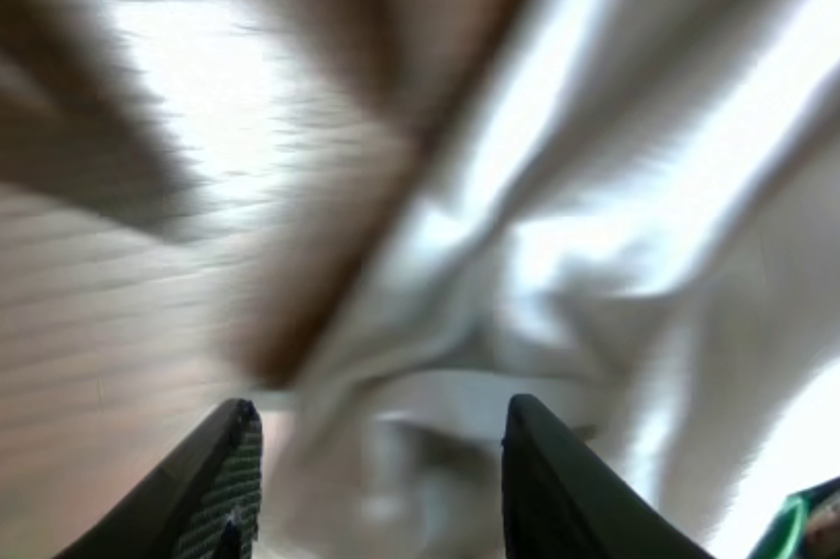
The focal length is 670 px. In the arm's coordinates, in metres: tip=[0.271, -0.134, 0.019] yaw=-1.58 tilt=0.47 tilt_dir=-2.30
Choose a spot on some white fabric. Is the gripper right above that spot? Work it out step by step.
White fabric: at (754, 29)
Spot straight below the gripper: (297, 268)
Offset right in the picture ≈ 0.075 m
Offset up in the picture ≈ 0.038 m
Picture right, in the arm's axes = (cos(yaw), sin(yaw)) = (cos(-1.58), sin(-1.58)) = (-0.009, -1.000)
Picture up, in the arm's axes = (-sin(yaw), cos(yaw)) = (1.000, -0.009)
Move = offset right · picture right + offset up · picture up = 0.075 · (-0.009, -1.000) + 0.038 · (1.000, -0.009) = (0.037, -0.075) m
Goal = tip + move = (0.271, -0.134) + (0.037, -0.075) = (0.308, -0.209) m
Distance to move = √(0.037² + (-0.075)²) = 0.084 m
Lined up (within 0.02 m)? 0.084 ≥ 0.02, so no
